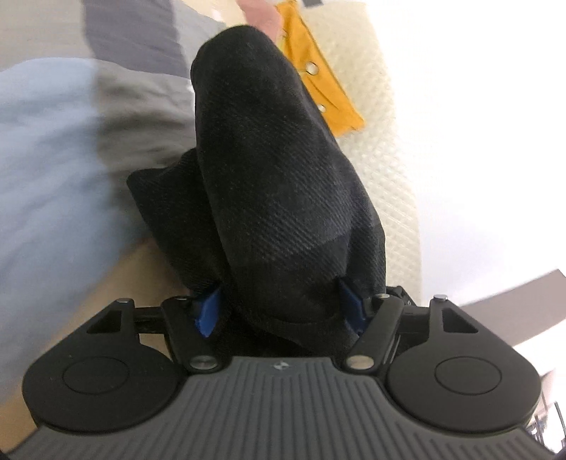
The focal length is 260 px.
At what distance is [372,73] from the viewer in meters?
1.051

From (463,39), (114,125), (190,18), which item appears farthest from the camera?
(463,39)

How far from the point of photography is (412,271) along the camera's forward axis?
4.748 ft

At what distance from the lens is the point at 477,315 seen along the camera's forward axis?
1.307m

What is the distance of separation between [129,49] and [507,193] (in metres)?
1.839

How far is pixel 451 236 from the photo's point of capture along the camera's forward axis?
1363 mm

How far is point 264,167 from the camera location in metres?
0.111

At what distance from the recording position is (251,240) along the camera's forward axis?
0.114 meters

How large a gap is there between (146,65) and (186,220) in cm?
18.5

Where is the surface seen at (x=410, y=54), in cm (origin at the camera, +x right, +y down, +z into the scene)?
(64.5, -86.6, 103.6)

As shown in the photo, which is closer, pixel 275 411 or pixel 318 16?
pixel 275 411

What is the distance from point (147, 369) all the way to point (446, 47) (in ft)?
5.293

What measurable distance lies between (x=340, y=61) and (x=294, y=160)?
3.949ft

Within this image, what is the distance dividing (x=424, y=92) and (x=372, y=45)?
363mm

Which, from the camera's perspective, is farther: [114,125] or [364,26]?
[364,26]

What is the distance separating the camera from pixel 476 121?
3.602 feet

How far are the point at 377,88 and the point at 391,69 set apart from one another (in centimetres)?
17.0

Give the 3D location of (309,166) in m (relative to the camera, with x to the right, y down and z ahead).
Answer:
(0.011, -0.025, 0.114)

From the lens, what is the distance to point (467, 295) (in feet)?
4.881

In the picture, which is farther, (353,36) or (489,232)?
(489,232)

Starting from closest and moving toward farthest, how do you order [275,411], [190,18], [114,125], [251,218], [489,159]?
[275,411], [251,218], [114,125], [190,18], [489,159]

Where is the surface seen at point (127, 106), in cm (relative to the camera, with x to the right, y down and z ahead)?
(-13.1, -9.9, 17.8)

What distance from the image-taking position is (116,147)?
0.549 feet
